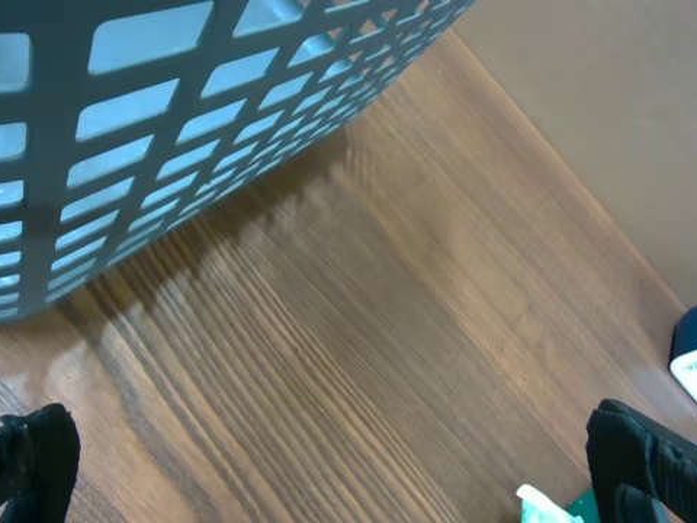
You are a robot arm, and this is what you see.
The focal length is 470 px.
**Tell me how far into the scene the spot at pixel (686, 282) sits, measured from the camera.**
I'd say 65.5 centimetres.

**What's the length of the vector from the spot at pixel (614, 108) to the spot at pixel (108, 471)?**
It comes to 65.5 centimetres.

**Seen from the camera, which is farther off, the spot at pixel (673, 196) or the spot at pixel (47, 314)?**
My answer is the spot at pixel (673, 196).

**how far apart the spot at pixel (673, 196) and the spot at pixel (47, 314)**
approx 69.5 centimetres

**Could you figure out which of the spot at pixel (614, 108) and the spot at pixel (177, 442) is farther away?**
The spot at pixel (614, 108) is further.

